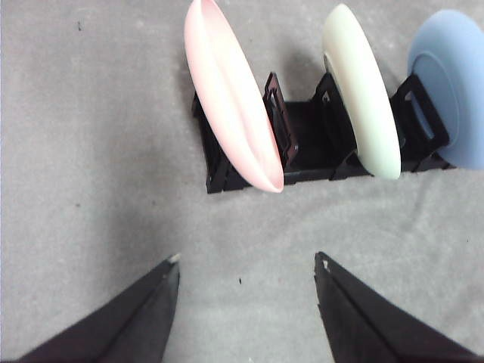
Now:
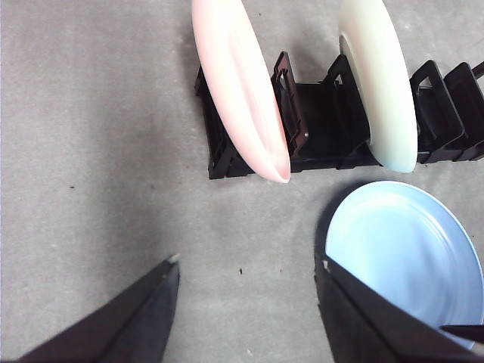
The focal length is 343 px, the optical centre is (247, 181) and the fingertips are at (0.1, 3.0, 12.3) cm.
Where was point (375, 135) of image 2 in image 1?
[361, 145]
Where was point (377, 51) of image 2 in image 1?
[356, 67]
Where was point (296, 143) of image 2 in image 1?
[288, 155]
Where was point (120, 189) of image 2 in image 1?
[123, 206]
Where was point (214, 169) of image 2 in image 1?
[211, 183]
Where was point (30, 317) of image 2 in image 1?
[39, 329]
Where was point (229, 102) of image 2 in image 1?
[221, 117]
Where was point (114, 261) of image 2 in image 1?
[118, 274]
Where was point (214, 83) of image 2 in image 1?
[206, 101]
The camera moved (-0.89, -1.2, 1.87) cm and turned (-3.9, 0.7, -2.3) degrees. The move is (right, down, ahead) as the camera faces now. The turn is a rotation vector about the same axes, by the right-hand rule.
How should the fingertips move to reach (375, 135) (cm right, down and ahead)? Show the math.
In image 1: (361, 145)
Lens distortion: small
With the camera's turn undone = (361, 145) rotated by (3.9, -0.7, 2.3) degrees = (359, 126)
Disparity in x = 359 - 375 = -16 px
Pixels from centre = 359 - 247 = 112 px
Depth = (focal length * move right - pixels from centre * move ahead) / disparity = (343 * (-0.89) - 112 * 1.87) / (-16) = (-305.27 - 209.44) / (-16) = -514.71 / (-16) = 32.2 cm
Right of the camera = (x - centre x) * depth / focal length = (375 - 247) * 32.2 / 343 = 12.0 cm
Down from the camera = (y - centre y) * depth / focal length = (135 - 181) * 32.2 / 343 = -4.3 cm
From the fingertips = (right, down, depth) - fingertips = (12.0, -4.3, 32.2) - (0.1, 3.0, 12.3) = (11.9, -7.3, 19.9) cm
Between the fingers? no
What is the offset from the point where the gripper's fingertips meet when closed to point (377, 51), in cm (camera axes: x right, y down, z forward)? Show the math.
In image 1: (356, 67)
Lens distortion: small
With the camera's turn undone = (356, 67) rotated by (3.9, -0.7, 2.3) degrees = (359, 45)
Disparity in x = 359 - 377 = -18 px
Pixels from centre = 359 - 247 = 112 px
Depth = (focal length * move right - pixels from centre * move ahead) / disparity = (343 * (-0.89) - 112 * 1.87) / (-18) = (-305.27 - 209.44) / (-18) = -514.71 / (-18) = 28.6 cm
Right of the camera = (x - centre x) * depth / focal length = (377 - 247) * 28.6 / 343 = 10.8 cm
Down from the camera = (y - centre y) * depth / focal length = (51 - 181) * 28.6 / 343 = -10.8 cm
From the fingertips = (right, down, depth) - fingertips = (10.8, -10.8, 28.6) - (0.1, 3.0, 12.3) = (10.7, -13.8, 16.3) cm
Between the fingers? no
